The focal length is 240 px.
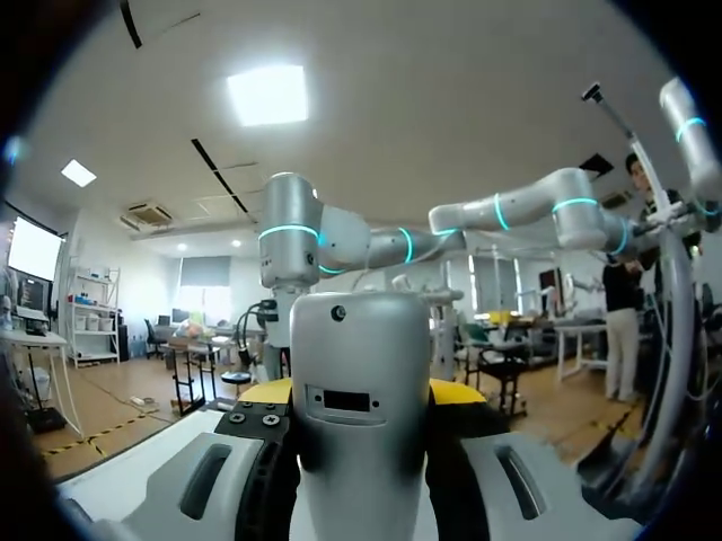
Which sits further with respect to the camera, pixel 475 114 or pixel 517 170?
pixel 517 170

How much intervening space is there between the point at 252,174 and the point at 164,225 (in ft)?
8.358

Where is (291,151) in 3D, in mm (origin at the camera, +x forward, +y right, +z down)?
(2097, -760, -1296)

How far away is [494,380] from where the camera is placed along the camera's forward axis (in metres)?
2.643

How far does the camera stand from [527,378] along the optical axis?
2656 mm

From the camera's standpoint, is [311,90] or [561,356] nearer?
[311,90]

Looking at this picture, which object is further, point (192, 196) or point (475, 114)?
point (192, 196)

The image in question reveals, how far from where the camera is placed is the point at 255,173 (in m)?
2.356

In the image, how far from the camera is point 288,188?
35.5 cm

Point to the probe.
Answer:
(361, 418)

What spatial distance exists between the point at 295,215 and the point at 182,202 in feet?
11.748

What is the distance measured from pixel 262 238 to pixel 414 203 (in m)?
3.286

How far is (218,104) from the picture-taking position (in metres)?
1.263

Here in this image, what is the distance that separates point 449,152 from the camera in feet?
7.142

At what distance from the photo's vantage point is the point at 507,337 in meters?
2.185

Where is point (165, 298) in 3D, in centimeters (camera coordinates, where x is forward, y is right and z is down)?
(410.4, -469.5, 44.6)

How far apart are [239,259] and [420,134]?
448.8cm

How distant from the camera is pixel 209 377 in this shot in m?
2.729
